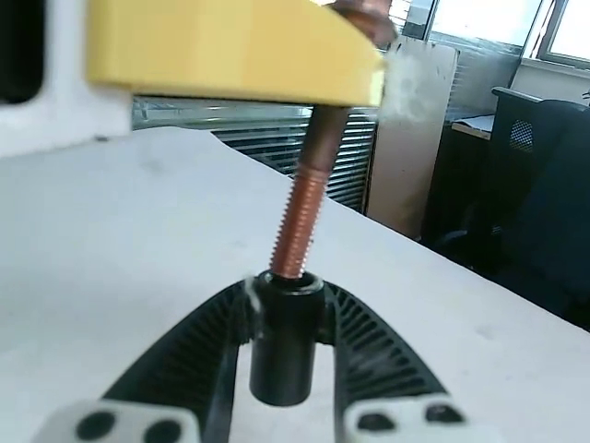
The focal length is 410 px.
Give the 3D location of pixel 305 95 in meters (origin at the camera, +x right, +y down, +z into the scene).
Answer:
(0.000, -0.024, 0.080)

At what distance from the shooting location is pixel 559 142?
1.803 ft

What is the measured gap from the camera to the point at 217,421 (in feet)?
0.279

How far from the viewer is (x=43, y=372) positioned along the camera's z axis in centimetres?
26.6

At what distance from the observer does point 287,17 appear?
0.240 ft

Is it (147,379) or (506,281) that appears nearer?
(147,379)

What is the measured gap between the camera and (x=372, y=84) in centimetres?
9.7

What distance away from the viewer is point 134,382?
86 mm

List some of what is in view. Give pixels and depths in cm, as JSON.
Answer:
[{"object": "black sleeve", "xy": [283, 343], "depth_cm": 11.6}]

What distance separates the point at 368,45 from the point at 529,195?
585 mm

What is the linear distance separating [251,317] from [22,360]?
0.238 meters

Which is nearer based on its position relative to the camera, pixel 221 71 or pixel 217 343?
pixel 221 71

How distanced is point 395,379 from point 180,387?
45 millimetres

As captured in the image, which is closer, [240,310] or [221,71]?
[221,71]

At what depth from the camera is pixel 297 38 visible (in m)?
0.076

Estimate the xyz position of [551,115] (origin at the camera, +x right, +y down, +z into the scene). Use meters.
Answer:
(0.331, -0.141, 0.555)

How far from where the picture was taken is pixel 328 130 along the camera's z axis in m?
0.113

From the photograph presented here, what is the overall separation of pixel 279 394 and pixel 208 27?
99mm
